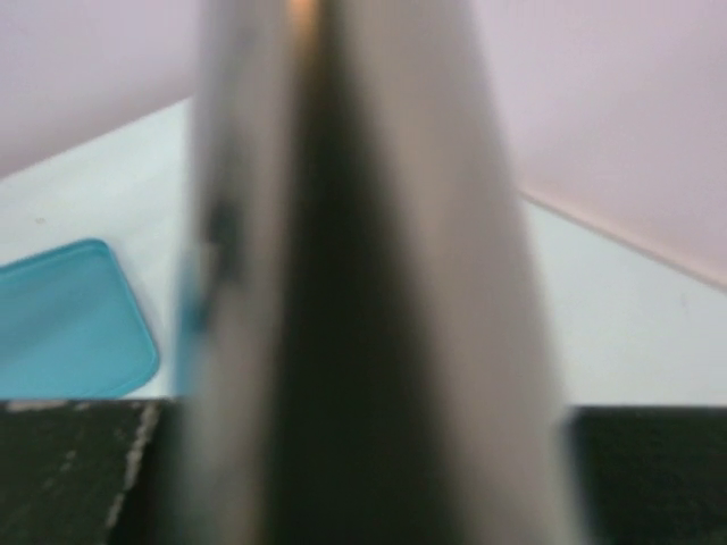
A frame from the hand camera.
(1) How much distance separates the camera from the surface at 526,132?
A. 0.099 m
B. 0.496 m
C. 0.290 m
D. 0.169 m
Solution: B
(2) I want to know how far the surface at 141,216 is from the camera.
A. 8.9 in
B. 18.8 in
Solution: B
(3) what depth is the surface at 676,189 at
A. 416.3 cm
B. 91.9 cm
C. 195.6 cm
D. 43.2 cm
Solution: D
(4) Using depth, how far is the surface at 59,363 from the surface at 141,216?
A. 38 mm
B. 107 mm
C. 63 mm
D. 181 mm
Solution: D
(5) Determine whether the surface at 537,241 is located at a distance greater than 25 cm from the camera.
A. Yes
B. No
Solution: A
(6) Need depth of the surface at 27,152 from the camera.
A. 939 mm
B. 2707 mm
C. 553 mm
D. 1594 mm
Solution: C
